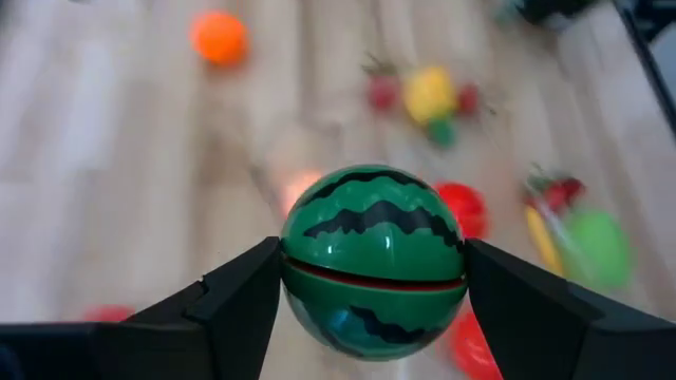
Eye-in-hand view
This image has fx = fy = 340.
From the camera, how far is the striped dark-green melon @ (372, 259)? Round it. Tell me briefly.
The depth of the striped dark-green melon @ (372, 259) is 9 centimeters.
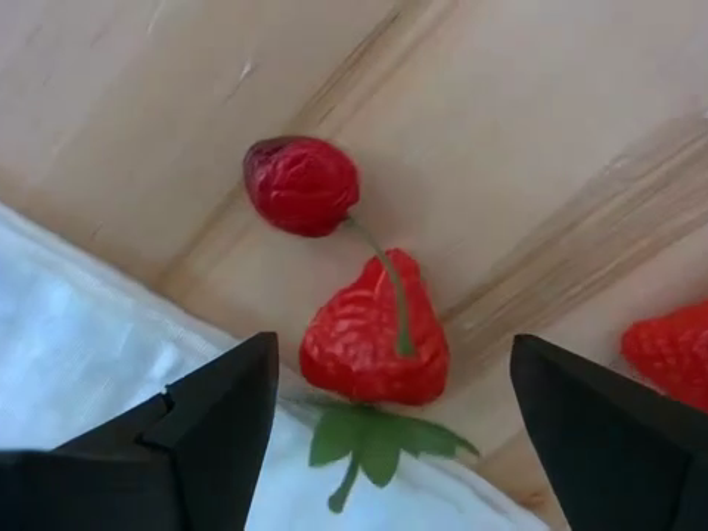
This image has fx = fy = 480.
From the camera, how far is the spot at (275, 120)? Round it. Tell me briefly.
The depth of the spot at (275, 120) is 10 centimeters.
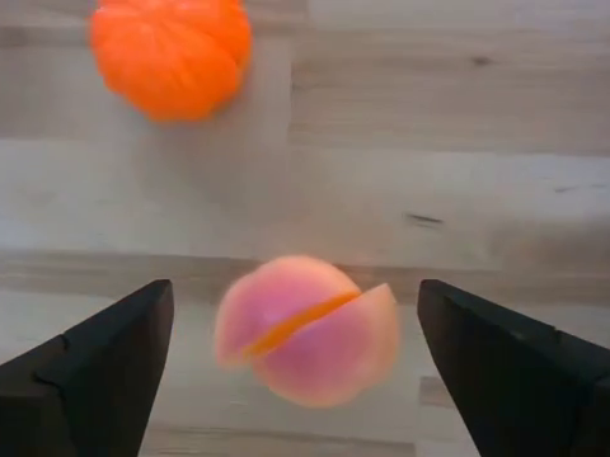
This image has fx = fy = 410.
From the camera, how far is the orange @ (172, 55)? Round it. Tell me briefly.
The depth of the orange @ (172, 55) is 12 centimeters.
